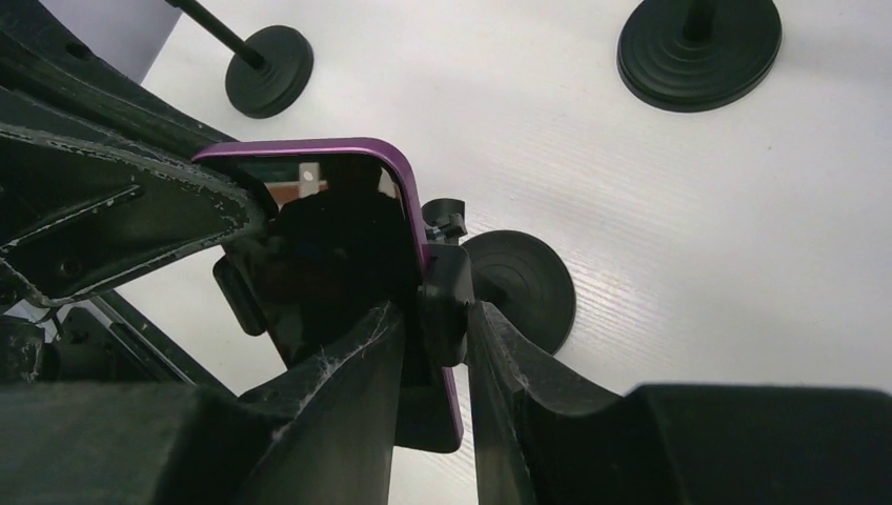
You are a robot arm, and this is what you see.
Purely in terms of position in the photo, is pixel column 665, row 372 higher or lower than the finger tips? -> lower
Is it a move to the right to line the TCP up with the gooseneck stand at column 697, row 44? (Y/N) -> Y
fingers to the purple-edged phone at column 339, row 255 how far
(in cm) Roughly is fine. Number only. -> 4
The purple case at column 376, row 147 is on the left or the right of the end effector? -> left
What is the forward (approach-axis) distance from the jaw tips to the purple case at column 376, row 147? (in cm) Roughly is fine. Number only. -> 2
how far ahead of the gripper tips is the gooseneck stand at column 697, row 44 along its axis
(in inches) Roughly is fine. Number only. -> 10
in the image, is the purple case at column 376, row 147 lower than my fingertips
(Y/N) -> N
